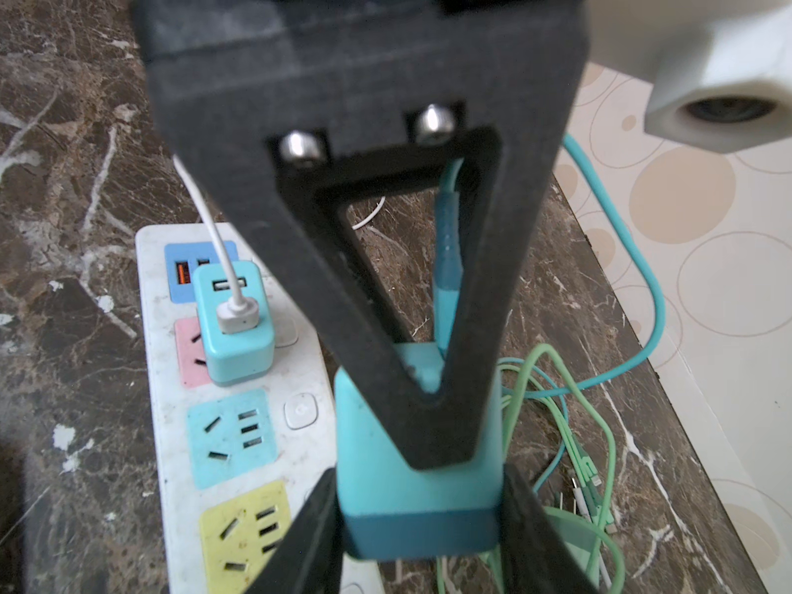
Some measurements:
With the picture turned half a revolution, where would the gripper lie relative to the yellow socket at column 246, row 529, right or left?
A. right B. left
B
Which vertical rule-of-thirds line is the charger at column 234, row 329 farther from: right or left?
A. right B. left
A
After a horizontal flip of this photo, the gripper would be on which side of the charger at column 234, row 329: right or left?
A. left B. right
A
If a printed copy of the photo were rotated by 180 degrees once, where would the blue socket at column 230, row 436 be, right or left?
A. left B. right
B
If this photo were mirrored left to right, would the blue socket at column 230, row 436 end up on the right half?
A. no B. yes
B
